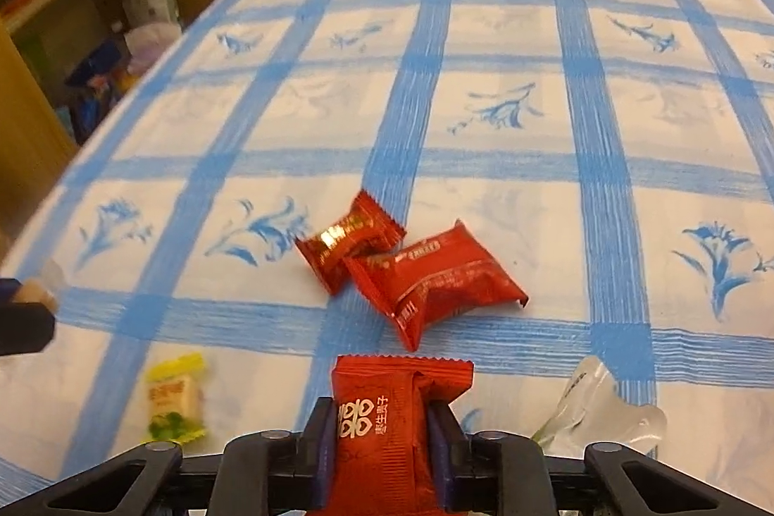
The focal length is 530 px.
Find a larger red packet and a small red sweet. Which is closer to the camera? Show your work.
Larger red packet: at (439, 282), depth ≈ 20.8 cm
Small red sweet: at (351, 238), depth ≈ 24.4 cm
Depths: 20.8 < 24.4
Answer: larger red packet
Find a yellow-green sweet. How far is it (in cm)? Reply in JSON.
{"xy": [174, 398], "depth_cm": 21.6}
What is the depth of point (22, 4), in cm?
63.8
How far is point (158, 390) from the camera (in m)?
0.22
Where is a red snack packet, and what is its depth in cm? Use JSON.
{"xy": [391, 440], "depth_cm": 12.3}
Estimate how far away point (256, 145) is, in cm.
33.1
